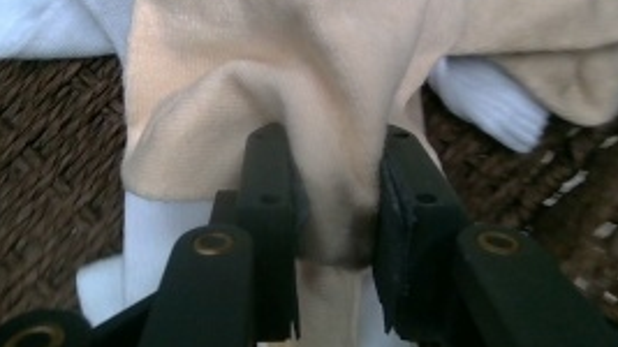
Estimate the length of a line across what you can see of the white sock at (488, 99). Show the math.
Actual size ≈ 1.8 cm
Edges: (474, 123), (504, 74)
Size in pixels = √((504 − 474)² + (123 − 74)²) = 57 px
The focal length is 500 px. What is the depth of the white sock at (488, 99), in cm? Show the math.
Depth = focal length × actual size / size in pixels = 500 × 1.8 / 57 = 15.8 cm
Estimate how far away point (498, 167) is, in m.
0.171
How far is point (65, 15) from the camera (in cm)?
13.5
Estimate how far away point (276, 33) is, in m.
0.093
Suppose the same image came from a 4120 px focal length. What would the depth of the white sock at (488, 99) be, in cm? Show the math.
Depth = focal length × actual size / size in pixels = 4120 × 1.8 / 57 = 130.1 cm
